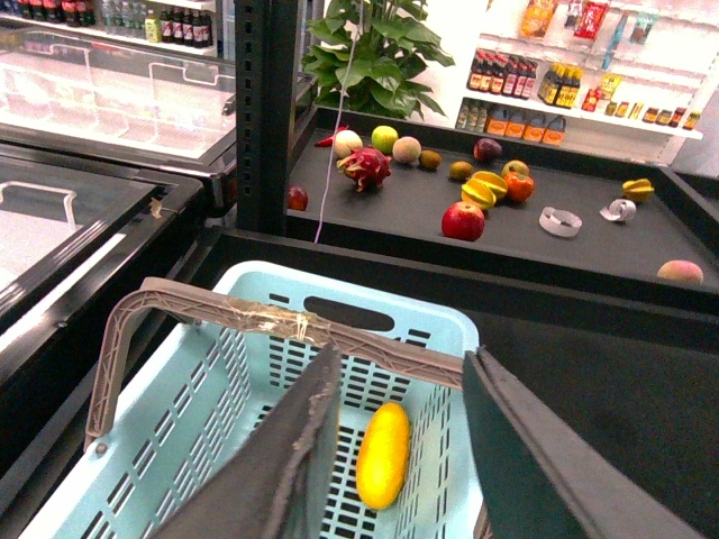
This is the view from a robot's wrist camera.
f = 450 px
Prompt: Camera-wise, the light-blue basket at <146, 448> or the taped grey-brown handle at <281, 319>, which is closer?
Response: the taped grey-brown handle

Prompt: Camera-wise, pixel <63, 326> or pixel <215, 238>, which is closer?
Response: pixel <63, 326>

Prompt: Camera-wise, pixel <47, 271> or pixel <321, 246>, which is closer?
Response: pixel <47, 271>

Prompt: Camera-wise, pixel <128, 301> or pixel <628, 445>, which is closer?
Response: pixel <128, 301>

